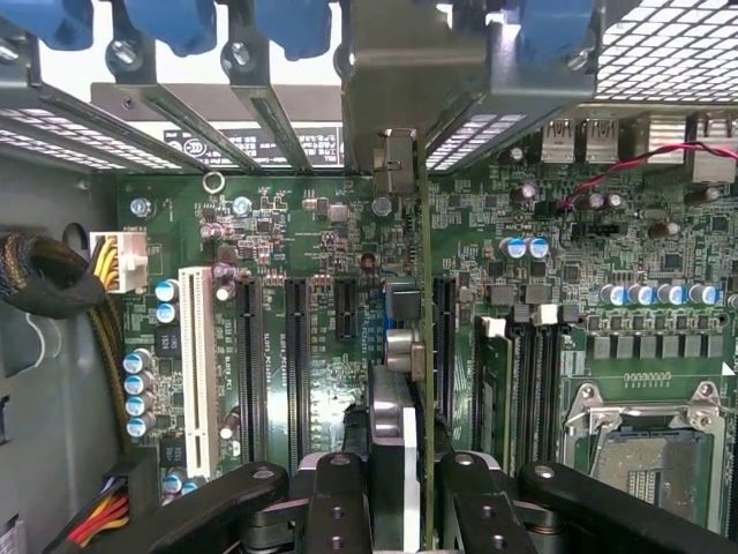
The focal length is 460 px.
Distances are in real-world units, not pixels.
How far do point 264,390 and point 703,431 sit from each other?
20.0cm

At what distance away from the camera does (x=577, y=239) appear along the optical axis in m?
0.20

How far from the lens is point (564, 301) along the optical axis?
198mm

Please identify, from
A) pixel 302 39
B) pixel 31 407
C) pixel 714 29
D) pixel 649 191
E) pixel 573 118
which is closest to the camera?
pixel 302 39

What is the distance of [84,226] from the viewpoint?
0.582 ft

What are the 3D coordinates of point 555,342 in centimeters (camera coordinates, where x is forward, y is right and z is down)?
(19.5, 8.1, 2.6)

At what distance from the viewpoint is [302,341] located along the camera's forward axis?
0.633 feet

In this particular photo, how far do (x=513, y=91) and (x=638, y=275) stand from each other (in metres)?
0.15

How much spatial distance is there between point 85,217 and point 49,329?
0.05m

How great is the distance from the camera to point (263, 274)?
0.19m

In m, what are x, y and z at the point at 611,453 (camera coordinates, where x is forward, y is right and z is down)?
(0.204, 0.111, 0.078)

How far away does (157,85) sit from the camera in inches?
3.29

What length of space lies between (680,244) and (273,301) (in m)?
0.18

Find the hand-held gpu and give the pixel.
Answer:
[405,345]

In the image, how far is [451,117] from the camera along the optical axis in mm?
105

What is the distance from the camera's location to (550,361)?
19.7 centimetres

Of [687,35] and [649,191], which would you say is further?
[649,191]

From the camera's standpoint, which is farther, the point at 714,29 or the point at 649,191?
the point at 649,191
